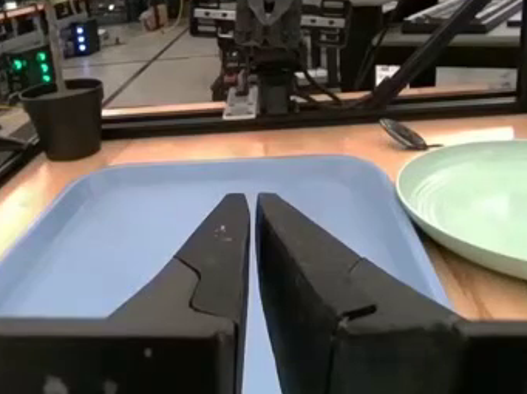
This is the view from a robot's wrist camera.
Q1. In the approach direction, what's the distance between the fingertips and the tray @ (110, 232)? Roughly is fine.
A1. The tray @ (110, 232): 34 cm.

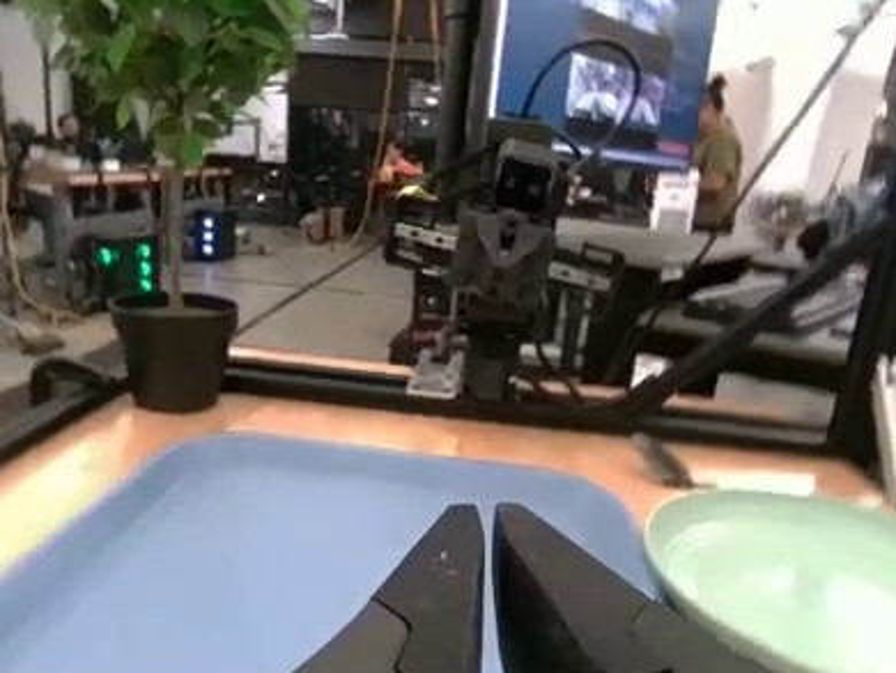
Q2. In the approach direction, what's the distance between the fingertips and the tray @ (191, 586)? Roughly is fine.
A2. The tray @ (191, 586): 27 cm.

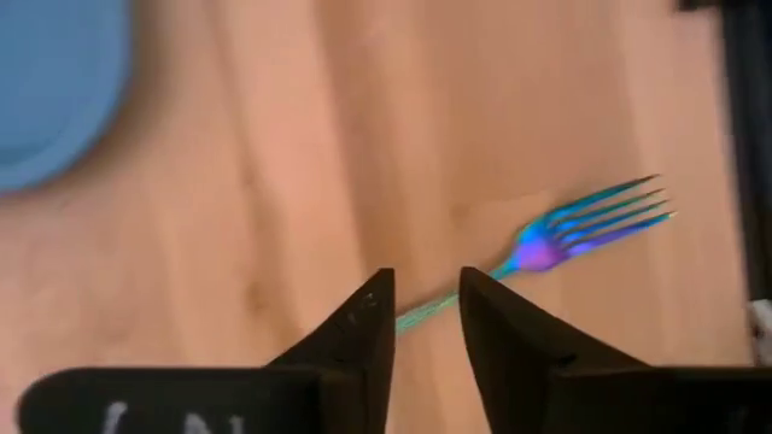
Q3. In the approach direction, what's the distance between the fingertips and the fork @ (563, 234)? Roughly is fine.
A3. The fork @ (563, 234): 8 cm.

